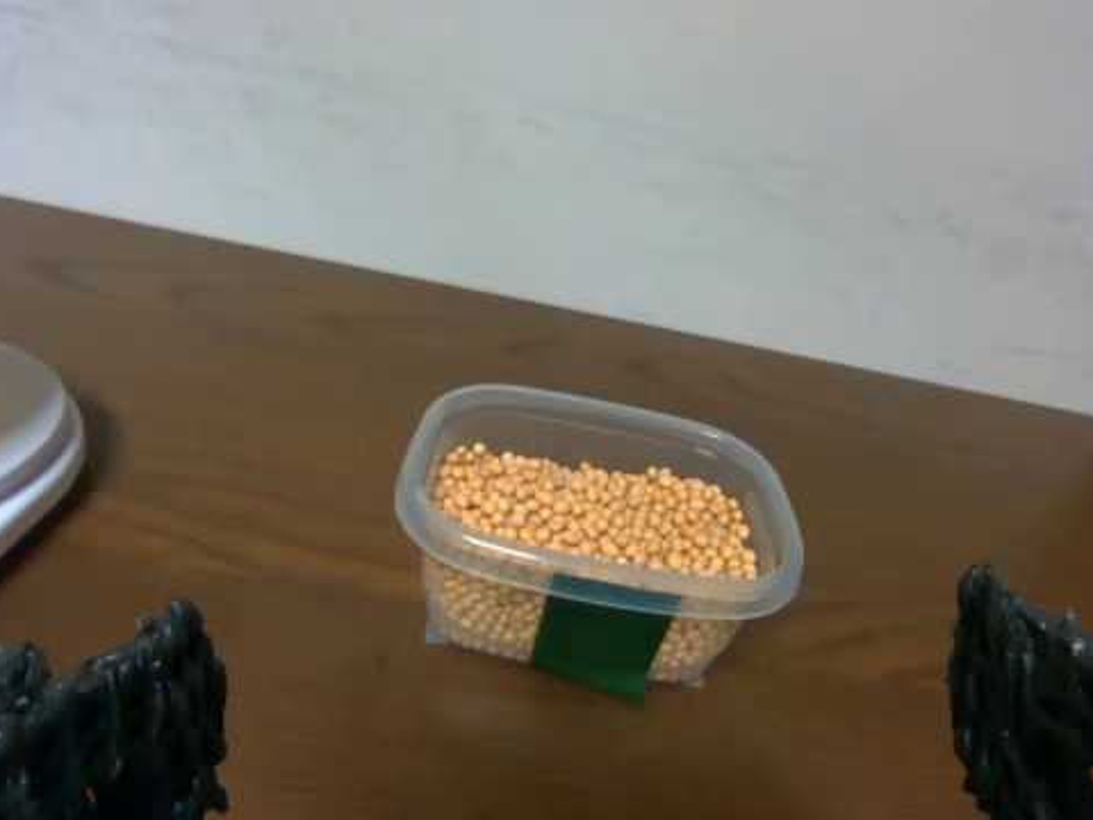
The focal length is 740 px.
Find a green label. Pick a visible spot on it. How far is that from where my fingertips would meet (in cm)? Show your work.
Where the fingertips would meet: pixel (563, 678), depth ≈ 9.5 cm
Green label: pixel (600, 638), depth ≈ 27.3 cm
Ahead = object depth - fingertip depth = 27.3 - 9.5 = 17.8 cm
Right of the fingertips ≈ 1.3 cm
Down from the fingertips ≈ 5.1 cm
Straight-line distance = √(ahead² + right² + down²) = √(17.8² + 1.3² + 5.1²) = 18.6 cm
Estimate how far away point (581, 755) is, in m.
0.27
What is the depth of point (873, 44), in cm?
52.7
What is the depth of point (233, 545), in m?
0.33
